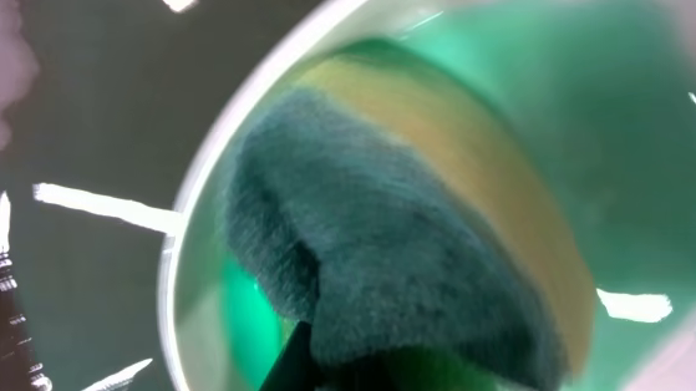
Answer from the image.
From the camera, how far is the point at <173, 222>? Round it. Spell it out.
Answer:
Ten centimetres.
The point at <609, 137> is how far from the camera? Round it. Spell it out.
Answer:
Eight centimetres.
Which one is closer to the lens, the point at <151, 310> or the point at <432, 207>, in this image?
Answer:
The point at <432, 207>.
